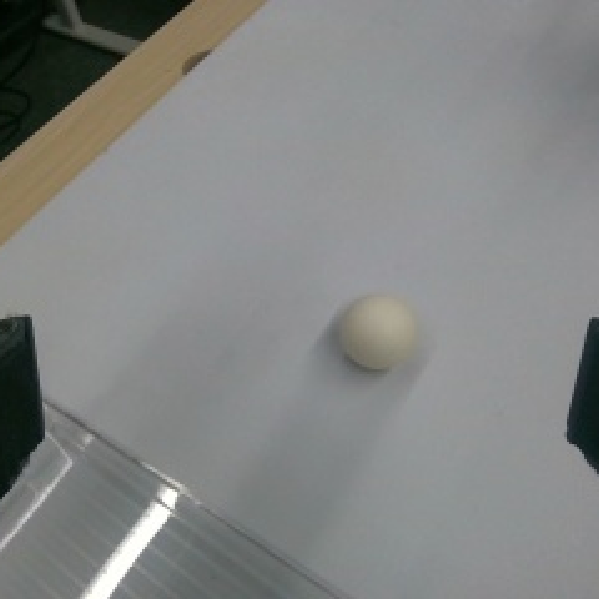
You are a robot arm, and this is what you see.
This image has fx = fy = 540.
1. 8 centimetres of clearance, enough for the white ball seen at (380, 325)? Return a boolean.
true
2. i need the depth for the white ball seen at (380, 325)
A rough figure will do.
Roughly 11 inches.
